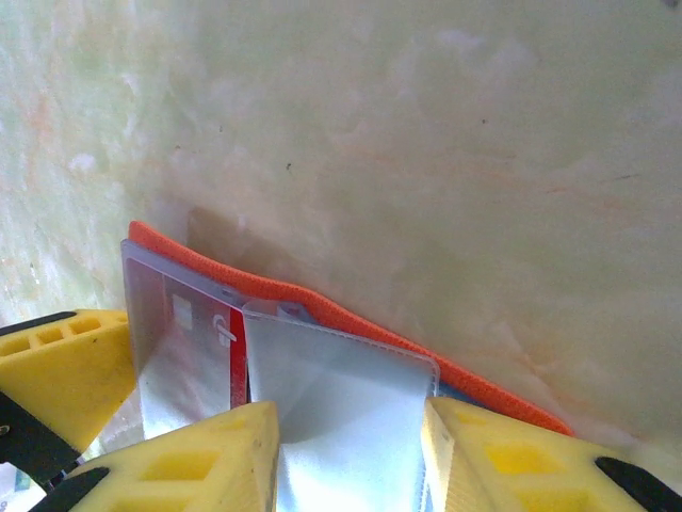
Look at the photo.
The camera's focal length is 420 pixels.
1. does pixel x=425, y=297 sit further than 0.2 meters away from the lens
No.
